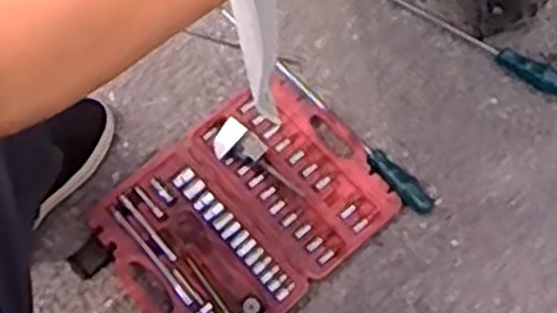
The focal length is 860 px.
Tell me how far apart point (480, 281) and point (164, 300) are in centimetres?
38.7

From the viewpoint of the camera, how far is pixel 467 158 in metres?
1.13

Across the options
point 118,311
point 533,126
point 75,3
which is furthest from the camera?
point 533,126

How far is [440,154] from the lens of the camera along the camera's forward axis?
1.14 metres

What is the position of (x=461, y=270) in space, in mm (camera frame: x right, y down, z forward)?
(227, 140, 1082)

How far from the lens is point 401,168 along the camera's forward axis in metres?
1.11

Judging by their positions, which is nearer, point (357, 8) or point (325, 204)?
point (325, 204)

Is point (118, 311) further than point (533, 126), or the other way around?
point (533, 126)

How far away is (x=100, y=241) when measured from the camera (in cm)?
106.0

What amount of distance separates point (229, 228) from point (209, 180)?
2.59 inches

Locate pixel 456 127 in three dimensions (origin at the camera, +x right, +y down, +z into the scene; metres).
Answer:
(0.239, -0.039, 1.154)

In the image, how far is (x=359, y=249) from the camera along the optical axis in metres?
1.08

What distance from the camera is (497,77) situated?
118.6 cm

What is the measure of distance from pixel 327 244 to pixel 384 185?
108mm

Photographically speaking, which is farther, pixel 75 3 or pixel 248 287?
pixel 248 287

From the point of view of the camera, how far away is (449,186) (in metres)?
1.12

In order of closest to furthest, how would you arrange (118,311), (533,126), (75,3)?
(75,3), (118,311), (533,126)

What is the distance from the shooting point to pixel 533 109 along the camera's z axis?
45.82 inches

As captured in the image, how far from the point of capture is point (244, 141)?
108.0 centimetres

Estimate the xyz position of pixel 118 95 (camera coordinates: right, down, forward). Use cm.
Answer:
(-21.5, -8.2, 115.9)

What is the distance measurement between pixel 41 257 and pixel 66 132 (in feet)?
0.51

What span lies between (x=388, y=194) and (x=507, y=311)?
0.661 feet

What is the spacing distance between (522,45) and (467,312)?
0.39m
